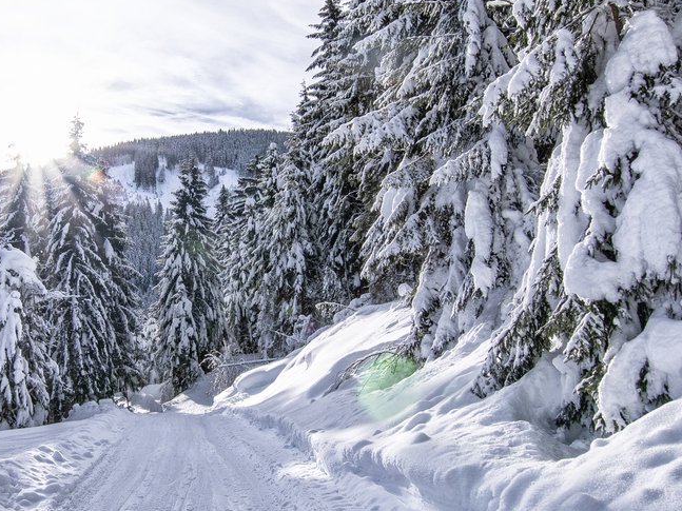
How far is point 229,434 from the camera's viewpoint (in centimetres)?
1416

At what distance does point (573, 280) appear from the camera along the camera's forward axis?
7042 millimetres

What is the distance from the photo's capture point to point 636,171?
6965 millimetres

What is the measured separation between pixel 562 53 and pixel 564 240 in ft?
6.75

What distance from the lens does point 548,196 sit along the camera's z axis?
26.6 feet

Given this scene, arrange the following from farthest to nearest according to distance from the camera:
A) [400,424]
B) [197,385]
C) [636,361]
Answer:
1. [197,385]
2. [400,424]
3. [636,361]

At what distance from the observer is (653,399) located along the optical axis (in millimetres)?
6646

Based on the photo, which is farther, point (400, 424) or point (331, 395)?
point (331, 395)

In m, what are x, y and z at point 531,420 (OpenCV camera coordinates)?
(2.18, 1.97, 8.22)

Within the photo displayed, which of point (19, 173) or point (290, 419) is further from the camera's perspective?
point (19, 173)

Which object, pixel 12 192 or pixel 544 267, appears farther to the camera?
pixel 12 192

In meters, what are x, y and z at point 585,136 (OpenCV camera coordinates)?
(2.67, -1.35, 7.91)

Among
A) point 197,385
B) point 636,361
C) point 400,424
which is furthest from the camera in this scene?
point 197,385

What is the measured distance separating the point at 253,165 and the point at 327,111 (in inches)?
707

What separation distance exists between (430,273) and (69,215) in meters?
21.8

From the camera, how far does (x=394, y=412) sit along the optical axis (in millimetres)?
10625

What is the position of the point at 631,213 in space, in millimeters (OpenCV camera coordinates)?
(2720, -408, 6830)

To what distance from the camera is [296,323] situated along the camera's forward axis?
29.6 meters

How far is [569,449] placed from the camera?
24.2 feet

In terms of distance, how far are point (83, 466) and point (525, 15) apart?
9.17 meters

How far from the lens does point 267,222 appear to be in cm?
2913

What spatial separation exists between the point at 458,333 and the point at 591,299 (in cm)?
499

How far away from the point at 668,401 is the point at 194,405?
26420 millimetres
